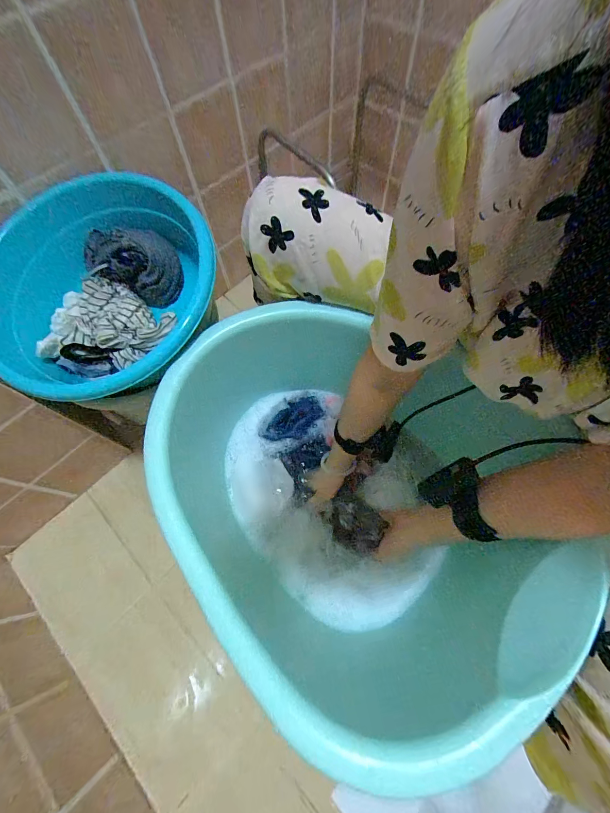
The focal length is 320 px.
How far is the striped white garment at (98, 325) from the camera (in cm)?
53.8
